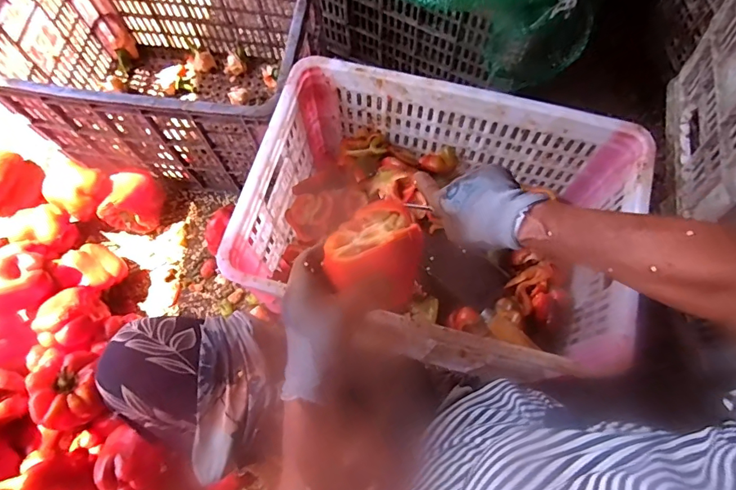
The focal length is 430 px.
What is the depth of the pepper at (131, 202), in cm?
85.0
